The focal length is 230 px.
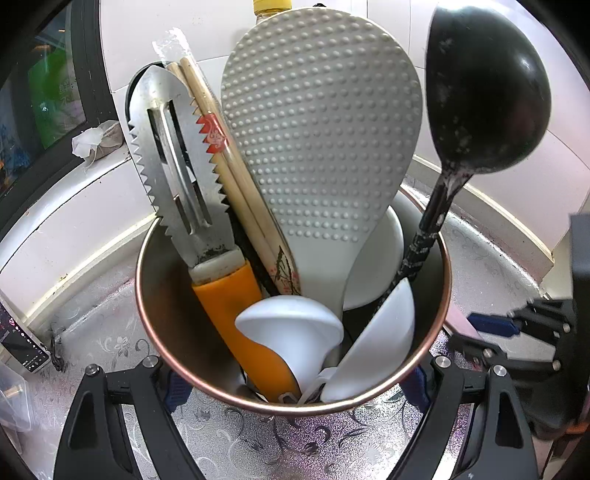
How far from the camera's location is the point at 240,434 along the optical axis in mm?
134

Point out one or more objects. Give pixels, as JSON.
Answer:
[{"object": "black ladle", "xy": [486, 92]}, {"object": "orange handle", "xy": [232, 314]}, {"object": "clear wrapper", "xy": [221, 155]}, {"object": "grey dimpled rice paddle", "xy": [320, 129]}]

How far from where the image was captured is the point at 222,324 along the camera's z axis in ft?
0.279

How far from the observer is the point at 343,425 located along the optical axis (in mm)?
135
